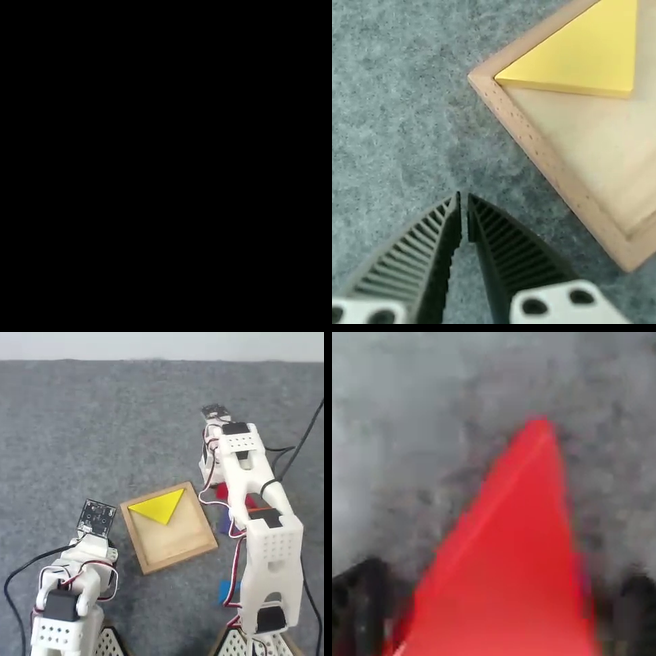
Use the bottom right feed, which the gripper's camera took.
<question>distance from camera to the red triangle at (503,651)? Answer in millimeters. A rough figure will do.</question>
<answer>116</answer>
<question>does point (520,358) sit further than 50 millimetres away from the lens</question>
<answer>Yep.</answer>
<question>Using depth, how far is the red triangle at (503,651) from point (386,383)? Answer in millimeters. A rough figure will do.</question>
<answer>53</answer>
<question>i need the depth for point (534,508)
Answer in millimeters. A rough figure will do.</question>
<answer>105</answer>
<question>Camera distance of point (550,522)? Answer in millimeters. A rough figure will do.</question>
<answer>106</answer>
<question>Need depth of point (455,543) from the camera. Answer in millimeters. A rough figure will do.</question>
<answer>109</answer>
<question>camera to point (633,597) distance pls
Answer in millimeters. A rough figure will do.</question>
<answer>113</answer>
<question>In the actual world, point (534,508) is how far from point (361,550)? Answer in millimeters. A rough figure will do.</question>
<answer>33</answer>
